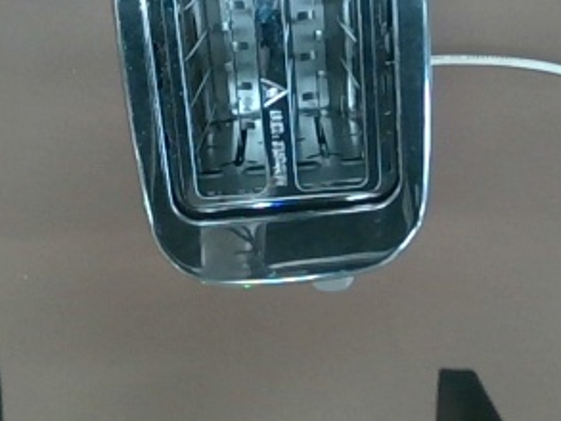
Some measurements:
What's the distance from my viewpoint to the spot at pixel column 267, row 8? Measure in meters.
0.358
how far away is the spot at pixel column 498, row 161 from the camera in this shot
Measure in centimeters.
57.2
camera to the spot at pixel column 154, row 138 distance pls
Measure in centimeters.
37.4
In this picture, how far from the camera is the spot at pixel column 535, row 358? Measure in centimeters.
63.4
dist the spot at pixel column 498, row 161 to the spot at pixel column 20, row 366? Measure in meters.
0.422
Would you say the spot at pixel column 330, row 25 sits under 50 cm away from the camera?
Yep
